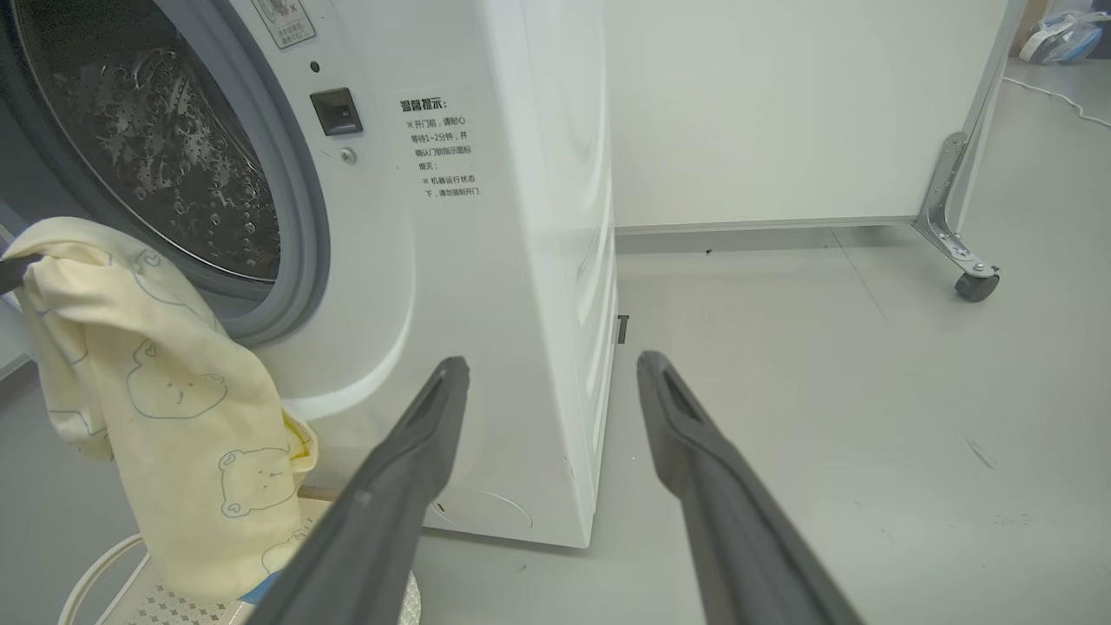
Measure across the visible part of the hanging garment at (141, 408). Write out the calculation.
Real size ≈ 12.6 cm
Edges: (83, 451), (234, 341)
Size in pixels = √((234 − 83)² + (451 − 341)²) = 187 px
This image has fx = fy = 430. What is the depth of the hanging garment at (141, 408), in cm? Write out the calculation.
Depth = focal length × real size ÷ size in pixels = 430 × 12.6 ÷ 187 = 29.0 cm
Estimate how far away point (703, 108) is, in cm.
72.4
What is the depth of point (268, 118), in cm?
22.4
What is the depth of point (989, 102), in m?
0.670
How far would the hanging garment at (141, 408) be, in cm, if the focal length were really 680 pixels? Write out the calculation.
Depth = focal length × real size ÷ size in pixels = 680 × 12.6 ÷ 187 = 45.8 cm
